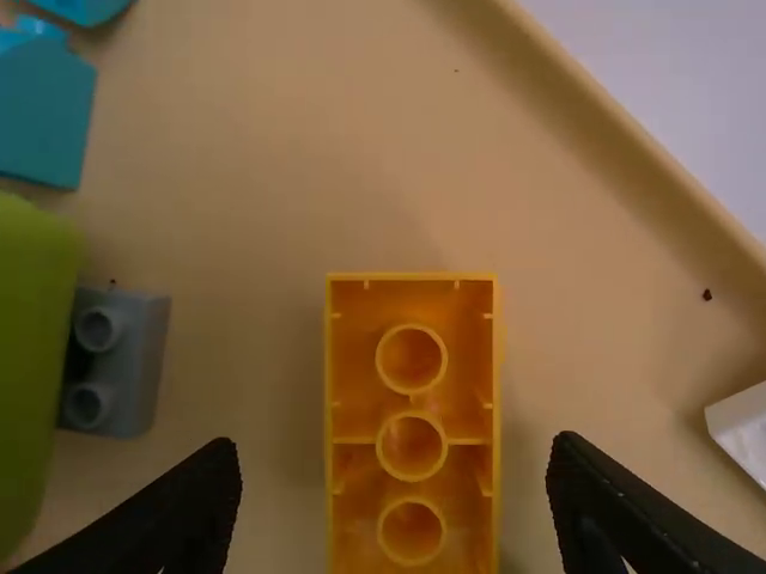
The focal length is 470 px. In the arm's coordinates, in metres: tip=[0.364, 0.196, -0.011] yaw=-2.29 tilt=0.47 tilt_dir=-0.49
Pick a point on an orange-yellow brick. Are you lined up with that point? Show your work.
Orange-yellow brick: pixel (412, 358)
Going straight down, the gripper lands at: (395, 461)
Gap right in the picture ≈ 0.004 m
Gap up in the picture ≈ 0.022 m
Picture right, in the arm's axes = (cos(yaw), sin(yaw)) = (cos(-2.29), sin(-2.29)) = (-0.659, -0.752)
Picture up, in the arm's axes = (-sin(yaw), cos(yaw)) = (0.752, -0.659)
Move = gap right × picture right + gap up × picture up = 0.004 × (-0.659, -0.752) + 0.022 × (0.752, -0.659) = (0.014, -0.018) m
New position = tip + move = (0.364, 0.196) + (0.014, -0.018) = (0.378, 0.178) m
Distance to move = √(0.014² + (-0.018)²) = 0.023 m
Lined up (within 0.02 m)? 0.023 ≥ 0.02, so no
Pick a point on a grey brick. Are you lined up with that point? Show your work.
Grey brick: pixel (128, 358)
Going straight down, the gripper lands at: (395, 461)
Gap right in the picture ≈ -0.060 m
Gap up in the picture ≈ 0.020 m
Picture right, in the arm's axes = (cos(yaw), sin(yaw)) = (cos(-2.29), sin(-2.29)) = (-0.659, -0.752)
Picture up, in the arm's axes = (-sin(yaw), cos(yaw)) = (0.752, -0.659)
Move = gap right × picture right + gap up × picture up = -0.060 × (-0.659, -0.752) + 0.020 × (0.752, -0.659) = (0.055, 0.032) m
New position = tip + move = (0.364, 0.196) + (0.055, 0.032) = (0.419, 0.228) m
Distance to move = √(0.055² + 0.032²) = 0.064 m
Lined up (within 0.02 m)? 0.064 ≥ 0.02, so no
